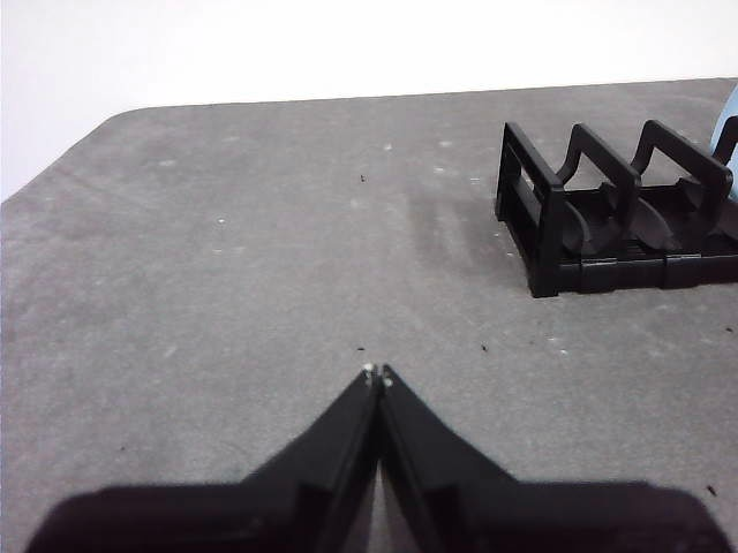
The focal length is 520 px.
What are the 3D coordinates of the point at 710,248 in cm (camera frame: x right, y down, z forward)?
(22.3, -1.9, 35.3)

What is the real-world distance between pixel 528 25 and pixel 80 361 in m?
0.66

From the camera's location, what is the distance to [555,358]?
0.30m

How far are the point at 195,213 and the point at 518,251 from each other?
10.98 inches

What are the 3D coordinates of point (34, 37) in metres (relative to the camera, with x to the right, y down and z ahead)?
(-0.438, -0.307, 0.667)

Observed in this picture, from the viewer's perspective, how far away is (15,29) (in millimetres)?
660

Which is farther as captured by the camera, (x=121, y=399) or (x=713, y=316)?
(x=713, y=316)

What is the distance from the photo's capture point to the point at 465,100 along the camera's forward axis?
700mm

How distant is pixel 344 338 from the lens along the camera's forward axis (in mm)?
321

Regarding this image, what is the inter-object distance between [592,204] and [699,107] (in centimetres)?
34.3

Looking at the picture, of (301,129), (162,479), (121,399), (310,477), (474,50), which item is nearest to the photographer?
(310,477)

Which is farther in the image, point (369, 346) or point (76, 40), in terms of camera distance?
point (76, 40)

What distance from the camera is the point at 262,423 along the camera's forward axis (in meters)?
0.27

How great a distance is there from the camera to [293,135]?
61.9 cm

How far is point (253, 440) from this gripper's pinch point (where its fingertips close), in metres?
0.15

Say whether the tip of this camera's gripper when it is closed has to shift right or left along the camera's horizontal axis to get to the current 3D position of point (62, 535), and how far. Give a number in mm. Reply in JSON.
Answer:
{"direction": "left", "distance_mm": 31}

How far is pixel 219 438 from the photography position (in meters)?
0.26

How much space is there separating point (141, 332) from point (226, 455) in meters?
0.12

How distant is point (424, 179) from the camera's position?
50.5 centimetres

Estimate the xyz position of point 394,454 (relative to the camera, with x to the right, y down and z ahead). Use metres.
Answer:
(0.003, 0.032, 0.096)

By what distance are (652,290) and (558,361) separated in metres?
0.10

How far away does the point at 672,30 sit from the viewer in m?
0.71

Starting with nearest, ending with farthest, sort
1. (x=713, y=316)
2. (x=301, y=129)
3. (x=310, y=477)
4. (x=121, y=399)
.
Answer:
1. (x=310, y=477)
2. (x=121, y=399)
3. (x=713, y=316)
4. (x=301, y=129)

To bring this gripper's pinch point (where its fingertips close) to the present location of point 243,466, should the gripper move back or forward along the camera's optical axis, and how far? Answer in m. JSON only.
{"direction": "forward", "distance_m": 0.117}

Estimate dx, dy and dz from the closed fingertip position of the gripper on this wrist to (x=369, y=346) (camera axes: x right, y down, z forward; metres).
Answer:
(-0.005, 0.015, 0.182)

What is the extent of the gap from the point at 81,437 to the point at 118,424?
18 mm

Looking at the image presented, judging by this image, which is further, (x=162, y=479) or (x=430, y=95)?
(x=430, y=95)
